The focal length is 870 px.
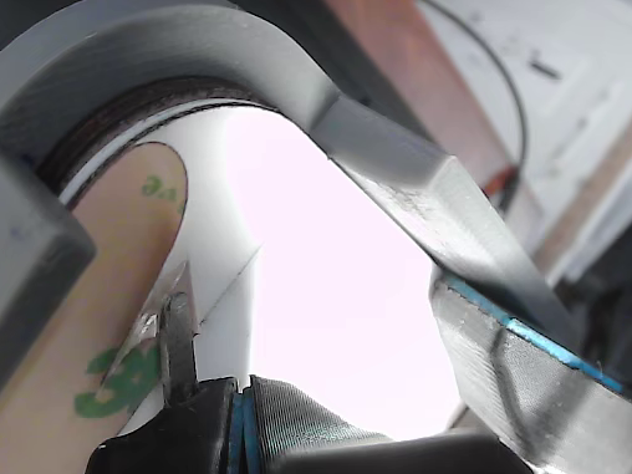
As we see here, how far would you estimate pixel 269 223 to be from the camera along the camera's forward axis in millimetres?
117

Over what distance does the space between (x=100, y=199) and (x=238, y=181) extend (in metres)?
0.020

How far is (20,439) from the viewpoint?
0.103m

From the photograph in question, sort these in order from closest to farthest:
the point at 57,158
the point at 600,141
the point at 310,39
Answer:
the point at 57,158, the point at 310,39, the point at 600,141

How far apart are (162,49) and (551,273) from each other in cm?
188.3

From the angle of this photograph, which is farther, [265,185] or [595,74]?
[595,74]

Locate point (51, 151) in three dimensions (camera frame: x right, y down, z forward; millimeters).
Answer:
(-31, -10, 95)

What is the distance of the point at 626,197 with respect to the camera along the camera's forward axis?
6.446 ft

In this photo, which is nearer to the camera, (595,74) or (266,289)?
(266,289)

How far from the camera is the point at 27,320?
0.252ft

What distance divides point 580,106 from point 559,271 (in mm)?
408

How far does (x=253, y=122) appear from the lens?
10.5 centimetres

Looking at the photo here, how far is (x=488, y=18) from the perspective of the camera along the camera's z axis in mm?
1995

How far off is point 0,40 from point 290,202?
0.046 m

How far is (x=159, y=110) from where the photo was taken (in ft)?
0.318

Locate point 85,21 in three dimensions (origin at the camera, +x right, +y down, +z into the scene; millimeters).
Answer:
(-27, -25, 94)

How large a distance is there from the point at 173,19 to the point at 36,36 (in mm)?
17

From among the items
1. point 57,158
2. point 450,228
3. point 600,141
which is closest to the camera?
point 57,158

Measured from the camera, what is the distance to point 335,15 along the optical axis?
621mm

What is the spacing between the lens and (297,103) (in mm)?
120

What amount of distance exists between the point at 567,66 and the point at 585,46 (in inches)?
3.23

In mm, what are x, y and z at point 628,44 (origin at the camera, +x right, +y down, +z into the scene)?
(802, -496, 2016)

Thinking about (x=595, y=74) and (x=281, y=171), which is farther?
(x=595, y=74)
